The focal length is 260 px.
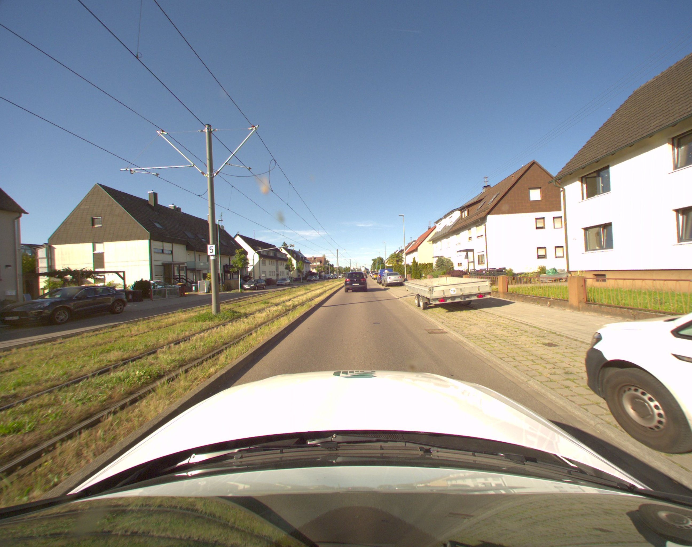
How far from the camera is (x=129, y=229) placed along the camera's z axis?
28.2 m

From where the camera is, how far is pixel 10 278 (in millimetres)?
16887

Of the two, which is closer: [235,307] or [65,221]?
[235,307]

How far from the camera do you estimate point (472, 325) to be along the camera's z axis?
22.8 ft

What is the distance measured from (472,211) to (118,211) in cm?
3945

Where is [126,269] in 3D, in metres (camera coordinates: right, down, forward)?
(-24.46, -0.24, 28.26)

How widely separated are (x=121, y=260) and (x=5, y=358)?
2924 cm

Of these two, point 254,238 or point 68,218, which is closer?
point 68,218

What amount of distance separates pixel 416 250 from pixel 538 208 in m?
32.1

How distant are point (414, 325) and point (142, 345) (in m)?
6.73

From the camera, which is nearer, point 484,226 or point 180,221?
point 484,226

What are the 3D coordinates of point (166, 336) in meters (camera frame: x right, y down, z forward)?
(-4.70, 1.61, 6.60)

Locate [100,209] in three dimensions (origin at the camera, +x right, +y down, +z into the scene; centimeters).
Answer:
(-2748, -673, 2845)

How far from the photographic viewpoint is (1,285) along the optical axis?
1641 cm

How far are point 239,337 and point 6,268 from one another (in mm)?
22052

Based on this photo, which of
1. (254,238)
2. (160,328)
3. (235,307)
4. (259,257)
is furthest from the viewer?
(254,238)

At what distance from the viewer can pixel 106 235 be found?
28339 mm

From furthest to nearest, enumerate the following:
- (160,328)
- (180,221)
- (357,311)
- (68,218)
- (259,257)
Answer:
1. (259,257)
2. (180,221)
3. (68,218)
4. (357,311)
5. (160,328)

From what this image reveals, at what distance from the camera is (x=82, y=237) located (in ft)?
93.5

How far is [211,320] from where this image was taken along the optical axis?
9.09 m

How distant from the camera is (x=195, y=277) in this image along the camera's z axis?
34.1 m

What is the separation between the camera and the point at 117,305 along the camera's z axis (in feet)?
46.4

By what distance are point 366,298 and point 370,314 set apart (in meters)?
5.70
